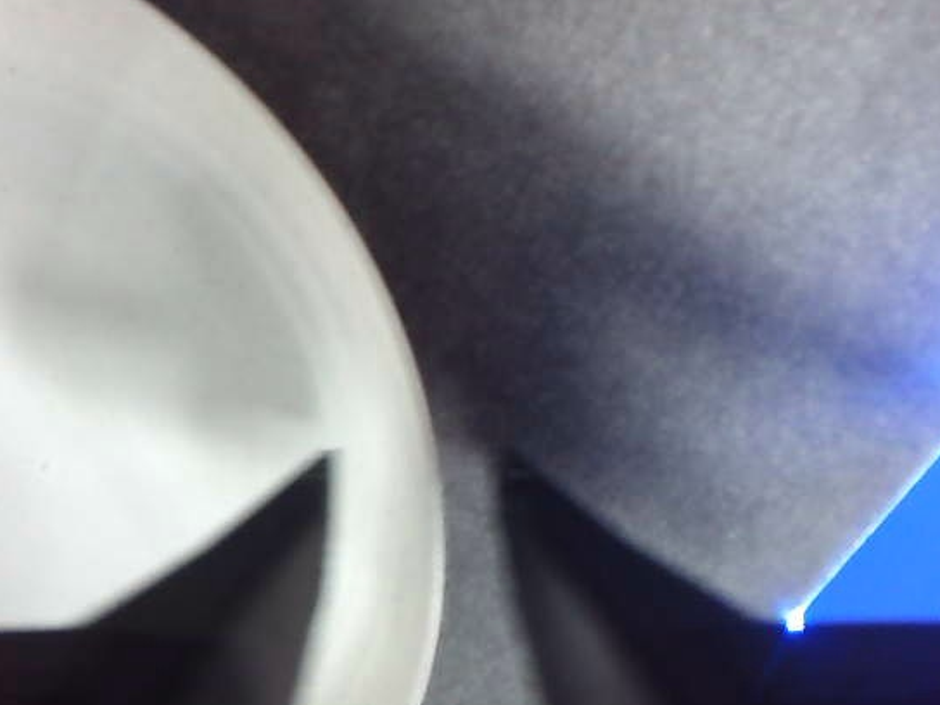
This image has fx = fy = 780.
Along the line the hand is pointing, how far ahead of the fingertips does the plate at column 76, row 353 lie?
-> 1.4 cm
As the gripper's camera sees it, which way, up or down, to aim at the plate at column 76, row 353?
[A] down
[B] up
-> B
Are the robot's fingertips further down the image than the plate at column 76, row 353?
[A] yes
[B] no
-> A
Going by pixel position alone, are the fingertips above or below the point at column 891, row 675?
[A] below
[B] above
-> B
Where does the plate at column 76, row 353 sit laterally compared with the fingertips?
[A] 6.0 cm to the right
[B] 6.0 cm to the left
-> B
